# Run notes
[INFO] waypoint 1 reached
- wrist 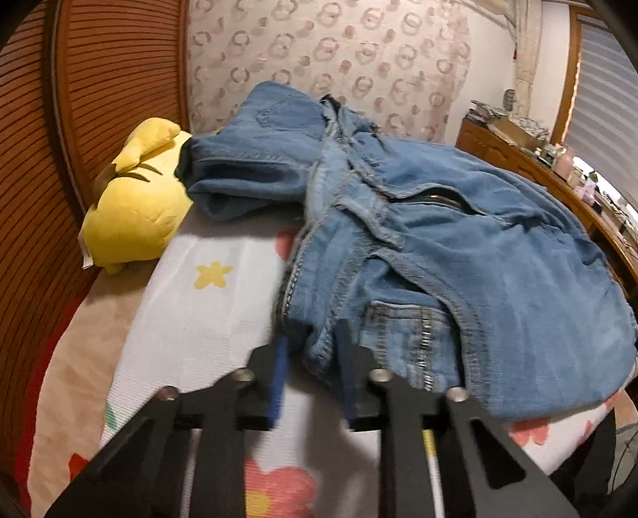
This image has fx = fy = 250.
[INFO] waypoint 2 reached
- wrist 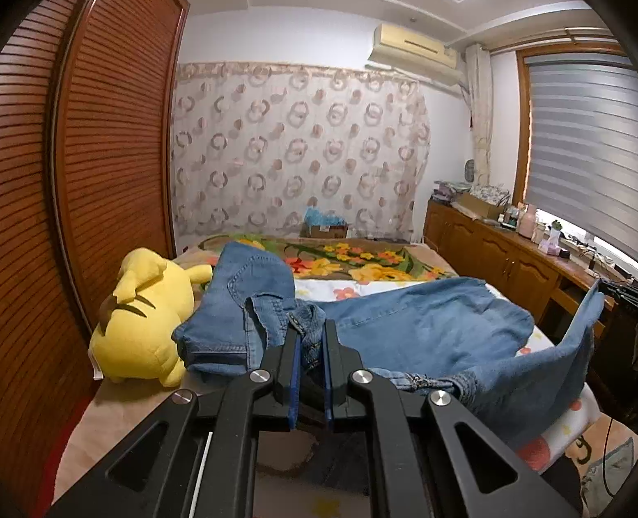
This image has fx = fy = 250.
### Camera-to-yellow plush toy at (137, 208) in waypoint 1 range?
Depth: 339 mm.

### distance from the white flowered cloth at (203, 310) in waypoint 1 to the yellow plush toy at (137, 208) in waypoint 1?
330 mm

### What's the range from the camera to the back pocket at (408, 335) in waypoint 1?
It's about 124 mm away.

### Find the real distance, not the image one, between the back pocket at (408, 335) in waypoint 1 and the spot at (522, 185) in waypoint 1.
They're about 411 mm apart.

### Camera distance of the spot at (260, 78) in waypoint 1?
Around 1605 mm.

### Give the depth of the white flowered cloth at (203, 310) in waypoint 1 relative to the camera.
Close to 138 mm.

